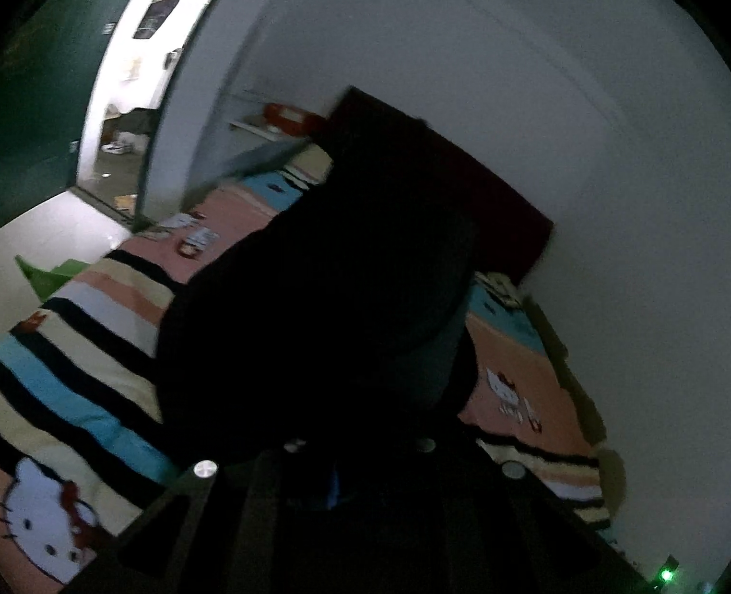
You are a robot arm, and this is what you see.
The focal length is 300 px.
<question>What's the distance to the point at [521, 348] from the camera position? Answer in mm. No need to be exact.</question>
<answer>1154 millimeters.</answer>
<question>Distance of the point at [578, 169] from the lens? Answer in mm. No need to be exact.</question>
<answer>1401 millimeters.</answer>
<question>how far away is the point at [503, 161] from the camera in this shot
Answer in mm. No need to be exact.</question>
<answer>1482 millimeters.</answer>
<question>Who's closer to the camera, the point at [251, 76] or the point at [520, 89]?</question>
<answer>The point at [251, 76].</answer>
<question>Tell me how far into the scene the point at [187, 119] sits, measured from the camera. Answer in mm. No need to be exact.</question>
<answer>874 millimeters.</answer>
<question>How far is the point at [162, 215] from me, looking through this camera? Answer in mm. No need to be exact.</question>
<answer>1107 millimeters.</answer>
<question>Give me the direct distance from the point at [162, 215] to the point at [503, 161]. Answer in mm. No need to be exact.</question>
<answer>1848 millimeters.</answer>
